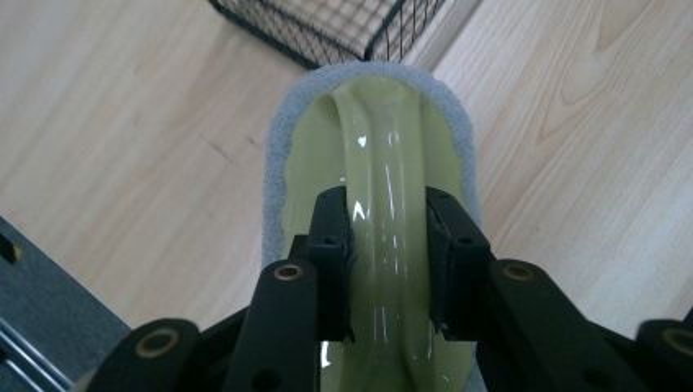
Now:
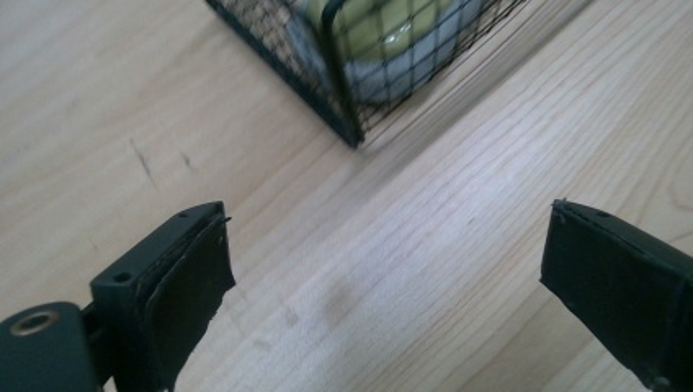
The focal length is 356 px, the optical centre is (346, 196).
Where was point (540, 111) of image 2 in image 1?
[482, 56]
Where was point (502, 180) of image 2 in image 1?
[467, 107]
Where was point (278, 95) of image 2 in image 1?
[302, 78]
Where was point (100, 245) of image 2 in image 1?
[213, 212]
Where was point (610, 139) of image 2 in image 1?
[526, 67]
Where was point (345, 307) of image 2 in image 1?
hidden
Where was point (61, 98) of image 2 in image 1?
[123, 114]
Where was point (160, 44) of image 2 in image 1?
[188, 53]
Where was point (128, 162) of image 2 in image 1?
[206, 152]
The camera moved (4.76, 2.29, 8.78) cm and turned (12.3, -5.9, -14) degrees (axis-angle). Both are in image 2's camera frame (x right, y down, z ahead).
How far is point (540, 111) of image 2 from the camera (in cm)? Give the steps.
Same point in image 1: (482, 56)
Lens distortion: small
Without the rotation = (482, 56) rotated by (-12.3, 5.9, 14) degrees = (539, 174)
Parallax in y = 174 - 111 = 63 px
Pixels from centre = 174 - 196 = -22 px
Depth = (focal length * move down - pixels from centre * move ahead) / parallax = (356 * 2.29 - (-22) * 8.78) / 63 = (815.24 - (-193.16)) / 63 = 1008.4 / 63 = 16.0 cm
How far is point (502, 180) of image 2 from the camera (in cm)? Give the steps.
Same point in image 1: (467, 107)
Lens distortion: small
Without the rotation = (467, 107) rotated by (-12.3, 5.9, 14) degrees = (515, 219)
Parallax in y = 219 - 180 = 39 px
Pixels from centre = 219 - 196 = 23 px
Depth = (focal length * move down - pixels from centre * move ahead) / parallax = (356 * 2.29 - 23 * 8.78) / 39 = (815.24 - 201.94) / 39 = 613.3 / 39 = 15.7 cm
